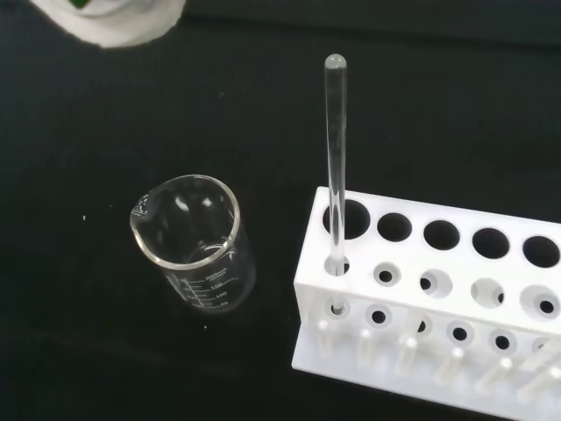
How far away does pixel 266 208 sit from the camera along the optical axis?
452mm

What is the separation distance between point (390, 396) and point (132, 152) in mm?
306

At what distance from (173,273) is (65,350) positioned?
0.135m

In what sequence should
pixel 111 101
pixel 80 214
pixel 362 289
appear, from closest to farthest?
pixel 362 289, pixel 80 214, pixel 111 101

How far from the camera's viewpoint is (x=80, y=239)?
45.4cm

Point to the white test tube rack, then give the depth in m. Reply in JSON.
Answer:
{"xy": [437, 297], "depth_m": 0.311}

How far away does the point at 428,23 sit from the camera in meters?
0.539

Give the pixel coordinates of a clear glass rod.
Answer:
(335, 157)

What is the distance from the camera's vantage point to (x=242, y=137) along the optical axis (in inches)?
19.36

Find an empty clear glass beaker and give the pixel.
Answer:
(196, 241)

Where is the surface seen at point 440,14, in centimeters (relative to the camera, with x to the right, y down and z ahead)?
(15.9, -19.8, 54.3)

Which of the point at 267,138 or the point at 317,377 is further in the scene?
the point at 267,138

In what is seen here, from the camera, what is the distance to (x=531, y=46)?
510mm

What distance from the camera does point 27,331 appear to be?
16.45 inches

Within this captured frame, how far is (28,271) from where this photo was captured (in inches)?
17.46

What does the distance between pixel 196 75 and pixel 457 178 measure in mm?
269

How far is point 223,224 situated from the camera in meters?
0.386

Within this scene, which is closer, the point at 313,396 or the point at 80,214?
the point at 313,396

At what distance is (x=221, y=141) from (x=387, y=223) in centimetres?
20.4

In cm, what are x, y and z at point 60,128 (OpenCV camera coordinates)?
(-21.2, -7.9, 51.8)
